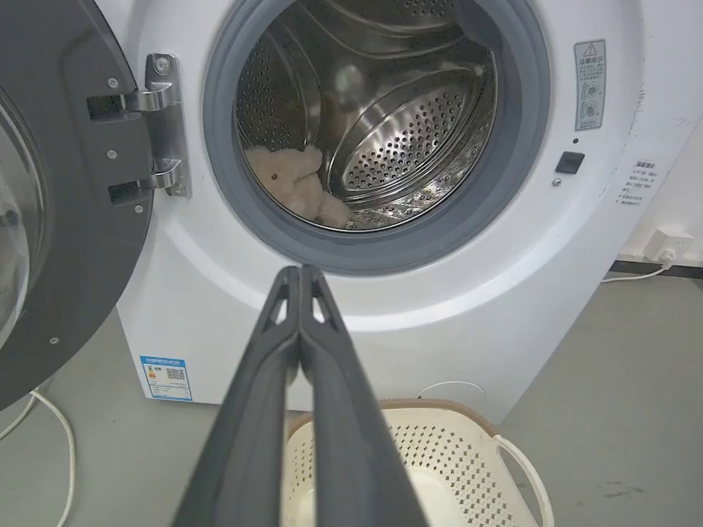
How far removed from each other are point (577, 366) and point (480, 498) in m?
0.456

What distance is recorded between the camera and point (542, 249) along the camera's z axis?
0.440 metres

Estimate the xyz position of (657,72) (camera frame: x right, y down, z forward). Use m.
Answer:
(0.265, -0.167, 0.325)

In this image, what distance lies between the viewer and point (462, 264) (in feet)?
1.509

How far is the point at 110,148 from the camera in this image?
0.901ft

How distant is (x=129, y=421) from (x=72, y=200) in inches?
17.75

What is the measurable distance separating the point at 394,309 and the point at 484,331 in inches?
4.83

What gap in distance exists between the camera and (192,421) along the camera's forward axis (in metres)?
0.577

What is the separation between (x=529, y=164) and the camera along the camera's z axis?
388 millimetres

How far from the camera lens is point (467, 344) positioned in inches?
20.29

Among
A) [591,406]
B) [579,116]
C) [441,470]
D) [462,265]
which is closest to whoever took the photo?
[579,116]

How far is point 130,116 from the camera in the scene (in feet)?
0.916

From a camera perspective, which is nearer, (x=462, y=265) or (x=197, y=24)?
(x=197, y=24)

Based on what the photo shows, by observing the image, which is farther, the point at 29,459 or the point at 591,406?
the point at 591,406

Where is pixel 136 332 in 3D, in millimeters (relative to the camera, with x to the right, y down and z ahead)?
(-304, 98, 472)

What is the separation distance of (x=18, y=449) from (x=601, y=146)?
0.878 metres

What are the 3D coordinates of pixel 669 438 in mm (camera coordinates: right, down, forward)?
(592, 326, 714)

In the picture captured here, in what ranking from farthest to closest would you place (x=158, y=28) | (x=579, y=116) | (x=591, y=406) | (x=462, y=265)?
(x=591, y=406) → (x=462, y=265) → (x=579, y=116) → (x=158, y=28)

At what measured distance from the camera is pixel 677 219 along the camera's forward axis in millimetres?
1081

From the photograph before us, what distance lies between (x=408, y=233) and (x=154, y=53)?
344mm

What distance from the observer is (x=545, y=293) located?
0.467 meters

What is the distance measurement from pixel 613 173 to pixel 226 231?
41.5 centimetres

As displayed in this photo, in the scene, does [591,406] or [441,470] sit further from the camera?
[591,406]
